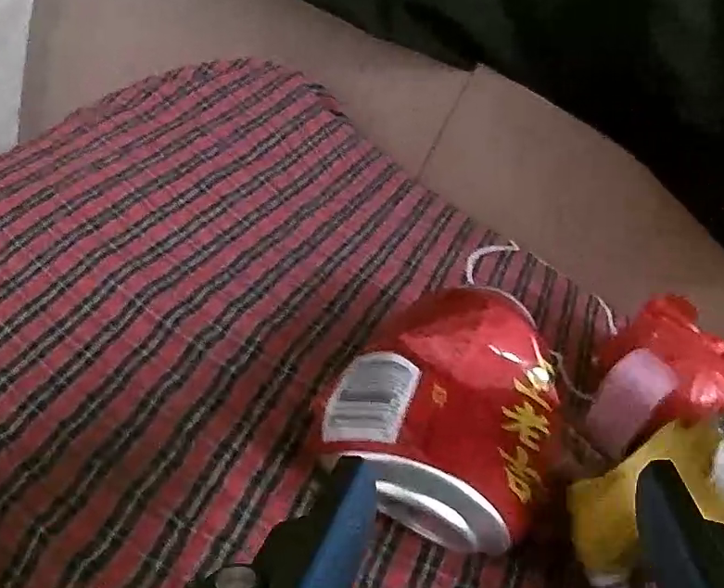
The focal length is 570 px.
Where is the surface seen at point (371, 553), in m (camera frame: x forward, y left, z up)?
(0.180, 0.000, -0.087)

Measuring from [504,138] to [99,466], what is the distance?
30.0 centimetres

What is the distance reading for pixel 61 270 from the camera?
22.5cm

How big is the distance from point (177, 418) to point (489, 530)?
11.5cm

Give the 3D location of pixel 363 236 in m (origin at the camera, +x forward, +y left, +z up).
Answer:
(0.319, -0.001, 0.032)

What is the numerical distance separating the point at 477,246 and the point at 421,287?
68 mm

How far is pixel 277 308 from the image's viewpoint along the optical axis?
25.6 centimetres

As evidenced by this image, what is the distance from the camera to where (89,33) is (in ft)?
1.57

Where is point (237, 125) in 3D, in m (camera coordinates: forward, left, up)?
(0.332, 0.079, 0.100)

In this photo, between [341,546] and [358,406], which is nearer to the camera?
[341,546]

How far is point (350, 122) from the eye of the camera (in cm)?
39.2

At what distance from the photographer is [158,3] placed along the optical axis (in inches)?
16.90

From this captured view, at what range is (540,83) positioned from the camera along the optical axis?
1.054ft

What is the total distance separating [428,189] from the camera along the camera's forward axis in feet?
1.28

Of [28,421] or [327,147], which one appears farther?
[327,147]

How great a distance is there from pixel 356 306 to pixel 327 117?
154 mm

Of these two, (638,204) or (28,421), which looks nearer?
(28,421)

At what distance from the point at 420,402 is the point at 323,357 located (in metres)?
0.08

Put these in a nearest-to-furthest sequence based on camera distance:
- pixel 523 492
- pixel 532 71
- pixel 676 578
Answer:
pixel 676 578 → pixel 523 492 → pixel 532 71

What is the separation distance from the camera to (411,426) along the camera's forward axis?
0.540 ft

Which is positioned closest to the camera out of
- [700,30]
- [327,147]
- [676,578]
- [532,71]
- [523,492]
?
[676,578]

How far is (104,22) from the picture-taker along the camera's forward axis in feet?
1.52

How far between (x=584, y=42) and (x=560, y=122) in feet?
0.19
